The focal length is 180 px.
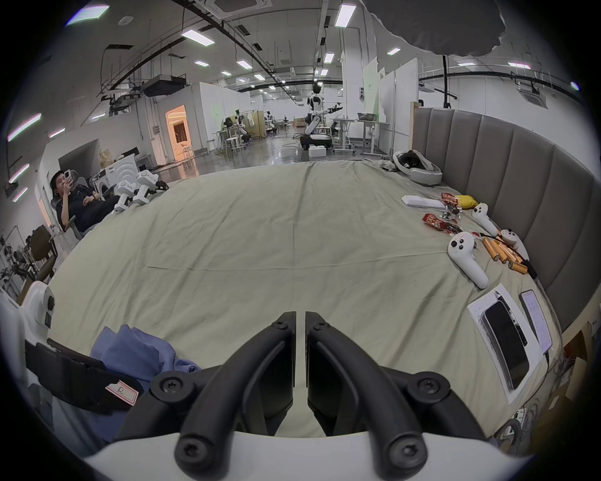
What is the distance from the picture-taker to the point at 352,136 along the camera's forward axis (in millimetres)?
4437

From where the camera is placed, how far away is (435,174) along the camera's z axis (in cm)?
54.6

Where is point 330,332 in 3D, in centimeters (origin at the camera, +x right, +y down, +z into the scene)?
(1.4, 4.5, 7.9)

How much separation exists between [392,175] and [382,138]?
138.69 inches

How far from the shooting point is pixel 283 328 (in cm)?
8.6

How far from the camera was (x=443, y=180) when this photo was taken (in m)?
0.60

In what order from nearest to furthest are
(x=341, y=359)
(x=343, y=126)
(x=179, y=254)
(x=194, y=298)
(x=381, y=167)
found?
(x=341, y=359) < (x=194, y=298) < (x=179, y=254) < (x=381, y=167) < (x=343, y=126)

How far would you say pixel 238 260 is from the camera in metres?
0.33

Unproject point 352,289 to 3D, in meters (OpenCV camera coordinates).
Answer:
(0.080, 0.075, 0.261)

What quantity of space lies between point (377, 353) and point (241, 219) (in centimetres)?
41.6

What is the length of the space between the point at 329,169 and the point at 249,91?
7212 millimetres

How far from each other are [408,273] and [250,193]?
528 millimetres

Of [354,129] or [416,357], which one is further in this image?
[354,129]

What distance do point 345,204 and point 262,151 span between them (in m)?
4.56

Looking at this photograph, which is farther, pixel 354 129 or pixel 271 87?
pixel 271 87

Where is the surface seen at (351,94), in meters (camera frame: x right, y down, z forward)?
(1.547, -4.459, 4.083)

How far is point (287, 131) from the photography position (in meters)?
5.67

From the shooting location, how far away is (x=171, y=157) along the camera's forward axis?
5488mm

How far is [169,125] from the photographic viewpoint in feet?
15.78

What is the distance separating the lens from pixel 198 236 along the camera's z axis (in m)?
0.40

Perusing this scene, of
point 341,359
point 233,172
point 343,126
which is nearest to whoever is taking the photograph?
point 341,359

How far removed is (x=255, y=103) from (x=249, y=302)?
24.691 ft

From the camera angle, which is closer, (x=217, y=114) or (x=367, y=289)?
(x=367, y=289)
